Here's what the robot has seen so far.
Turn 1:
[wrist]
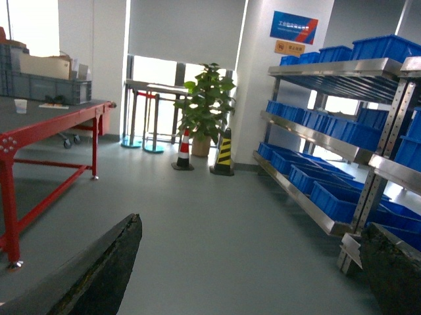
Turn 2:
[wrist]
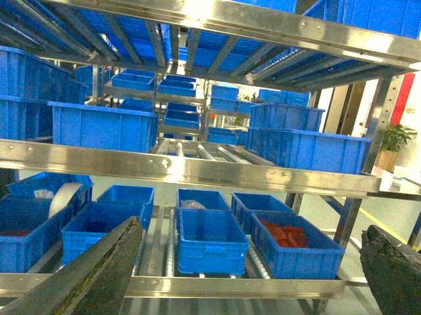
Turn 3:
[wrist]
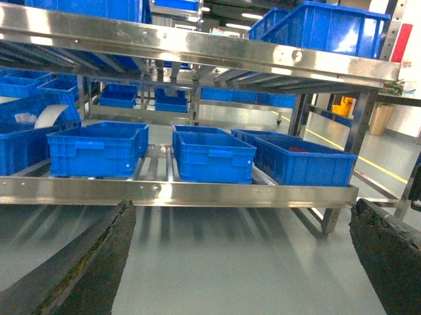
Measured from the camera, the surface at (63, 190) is 0.97 m away.
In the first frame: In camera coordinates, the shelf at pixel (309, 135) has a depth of 2.27 m.
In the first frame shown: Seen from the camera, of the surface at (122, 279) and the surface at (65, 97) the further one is the surface at (65, 97).
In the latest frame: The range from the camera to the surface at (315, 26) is 0.97 m.
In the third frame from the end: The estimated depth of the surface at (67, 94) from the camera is 2.39 m.
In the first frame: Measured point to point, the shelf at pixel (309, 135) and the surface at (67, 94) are 2.20 m apart.
